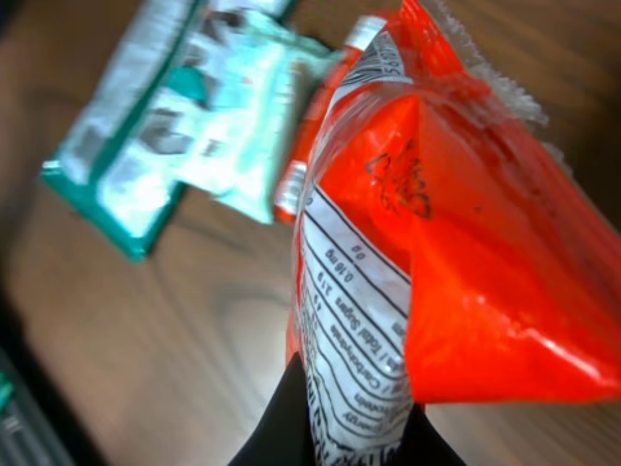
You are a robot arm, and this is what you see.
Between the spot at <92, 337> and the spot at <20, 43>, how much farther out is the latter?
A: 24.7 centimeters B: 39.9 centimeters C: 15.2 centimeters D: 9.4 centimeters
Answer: D: 9.4 centimeters
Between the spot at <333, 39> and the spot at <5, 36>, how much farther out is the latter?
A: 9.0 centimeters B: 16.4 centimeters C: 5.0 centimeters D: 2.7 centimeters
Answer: B: 16.4 centimeters
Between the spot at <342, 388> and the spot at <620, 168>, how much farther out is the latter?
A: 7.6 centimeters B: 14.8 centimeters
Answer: B: 14.8 centimeters
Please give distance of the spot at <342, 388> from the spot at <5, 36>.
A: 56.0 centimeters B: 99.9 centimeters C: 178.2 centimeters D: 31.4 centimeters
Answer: A: 56.0 centimeters
